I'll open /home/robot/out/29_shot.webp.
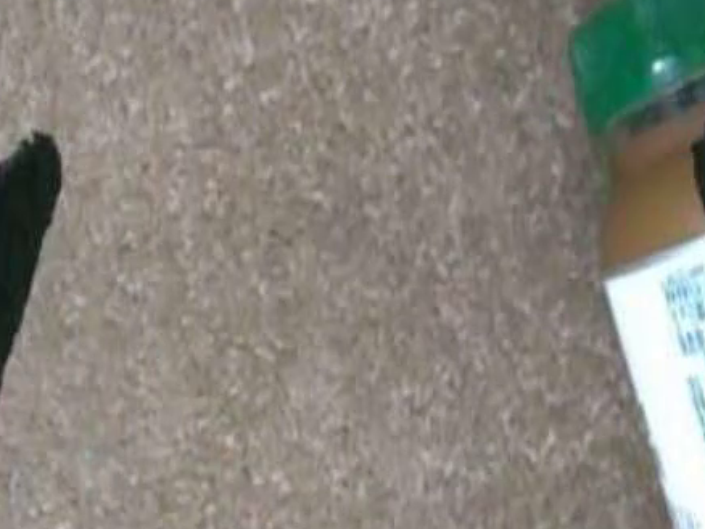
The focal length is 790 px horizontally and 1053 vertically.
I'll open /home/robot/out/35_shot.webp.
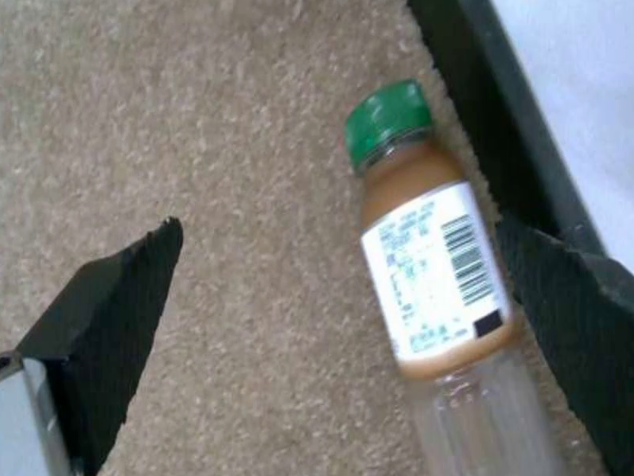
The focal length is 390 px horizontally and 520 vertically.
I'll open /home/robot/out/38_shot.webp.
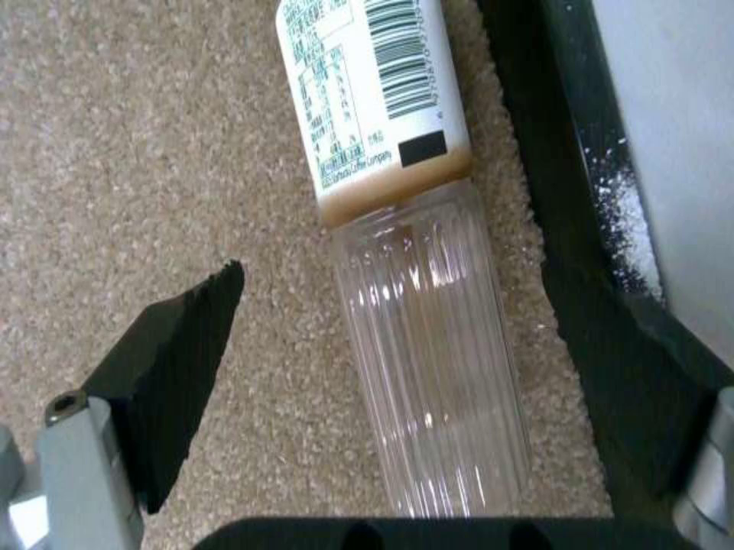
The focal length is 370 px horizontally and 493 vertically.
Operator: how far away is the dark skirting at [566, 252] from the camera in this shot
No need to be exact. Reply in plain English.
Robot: That's 129 mm.
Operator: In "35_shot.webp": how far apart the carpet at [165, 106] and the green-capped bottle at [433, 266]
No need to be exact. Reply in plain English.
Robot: The distance is about 170 mm.
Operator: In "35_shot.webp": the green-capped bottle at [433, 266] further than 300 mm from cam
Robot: no
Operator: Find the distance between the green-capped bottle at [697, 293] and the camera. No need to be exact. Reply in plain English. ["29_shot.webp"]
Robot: Looks like 156 mm.
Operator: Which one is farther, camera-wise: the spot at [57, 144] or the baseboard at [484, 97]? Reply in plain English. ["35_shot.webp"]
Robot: I think the spot at [57, 144].
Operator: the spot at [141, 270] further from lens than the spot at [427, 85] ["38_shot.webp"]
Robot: yes
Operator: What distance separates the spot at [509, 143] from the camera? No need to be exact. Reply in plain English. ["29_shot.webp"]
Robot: 209 mm, roughly.
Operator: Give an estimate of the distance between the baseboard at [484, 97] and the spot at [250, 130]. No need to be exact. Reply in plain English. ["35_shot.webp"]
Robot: Somewhere around 124 mm.
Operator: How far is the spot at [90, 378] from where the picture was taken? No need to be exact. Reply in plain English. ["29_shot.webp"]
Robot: That's 217 mm.
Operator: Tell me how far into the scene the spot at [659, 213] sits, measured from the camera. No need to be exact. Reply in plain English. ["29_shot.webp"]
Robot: 162 mm.
